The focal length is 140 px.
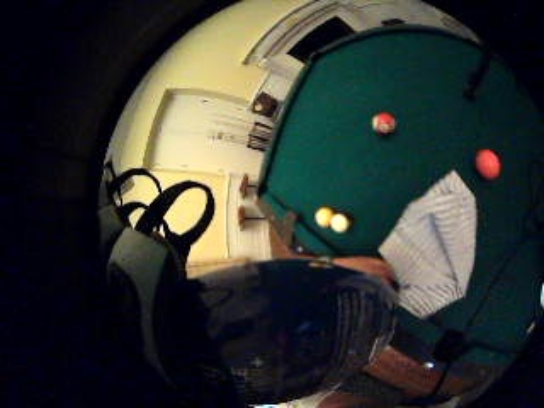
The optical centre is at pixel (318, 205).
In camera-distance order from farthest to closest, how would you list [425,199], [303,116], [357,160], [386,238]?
[303,116], [357,160], [386,238], [425,199]

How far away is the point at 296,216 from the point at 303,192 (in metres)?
0.102

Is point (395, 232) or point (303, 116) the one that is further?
point (303, 116)

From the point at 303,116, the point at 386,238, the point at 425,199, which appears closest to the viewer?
the point at 425,199

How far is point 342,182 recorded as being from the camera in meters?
0.424

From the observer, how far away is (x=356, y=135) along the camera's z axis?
1.302ft

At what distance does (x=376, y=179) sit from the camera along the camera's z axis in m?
0.339

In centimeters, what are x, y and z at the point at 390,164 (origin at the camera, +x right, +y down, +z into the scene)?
(17.9, -10.6, 31.1)

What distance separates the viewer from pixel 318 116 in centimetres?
55.0

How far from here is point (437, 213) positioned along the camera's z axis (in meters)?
0.157

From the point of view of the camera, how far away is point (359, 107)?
38.8 centimetres

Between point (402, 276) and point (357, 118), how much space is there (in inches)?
18.48

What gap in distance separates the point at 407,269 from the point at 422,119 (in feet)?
1.163

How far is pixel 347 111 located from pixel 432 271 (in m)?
0.541

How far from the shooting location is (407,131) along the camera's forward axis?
0.274 meters

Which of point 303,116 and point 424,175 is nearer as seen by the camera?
point 424,175

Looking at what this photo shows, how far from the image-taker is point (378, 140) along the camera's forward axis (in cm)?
33.8

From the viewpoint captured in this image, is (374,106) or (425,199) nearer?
(425,199)

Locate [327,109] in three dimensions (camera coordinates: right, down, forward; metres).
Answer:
(0.035, -0.419, 0.511)

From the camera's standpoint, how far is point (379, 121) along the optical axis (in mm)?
276

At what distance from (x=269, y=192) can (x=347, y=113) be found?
634 millimetres

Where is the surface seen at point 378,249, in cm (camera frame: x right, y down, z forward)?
(14.8, 10.8, 31.8)

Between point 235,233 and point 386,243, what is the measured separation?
2.812 metres
